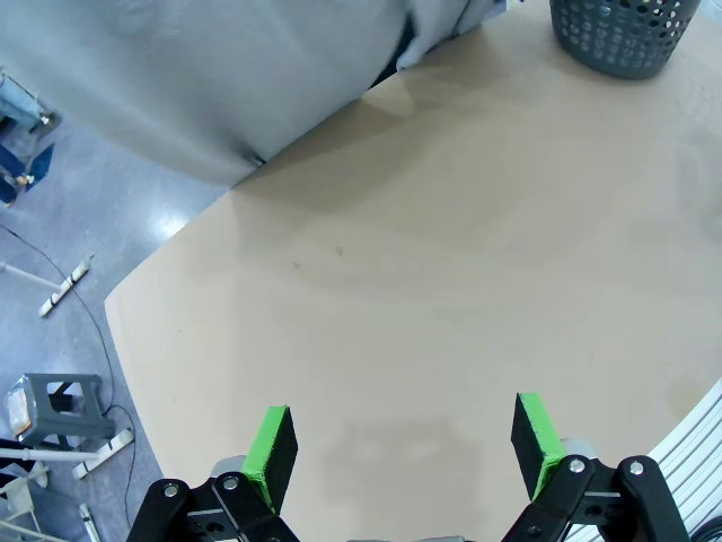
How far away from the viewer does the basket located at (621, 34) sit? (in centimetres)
approx. 36.3 cm
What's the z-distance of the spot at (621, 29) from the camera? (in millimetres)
approx. 356 mm
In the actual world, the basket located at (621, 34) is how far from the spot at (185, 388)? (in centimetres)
approx. 71.3 cm
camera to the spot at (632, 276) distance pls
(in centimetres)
approx. 37.8 cm
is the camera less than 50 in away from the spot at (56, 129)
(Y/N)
N
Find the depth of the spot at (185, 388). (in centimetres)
approx. 48.0 cm
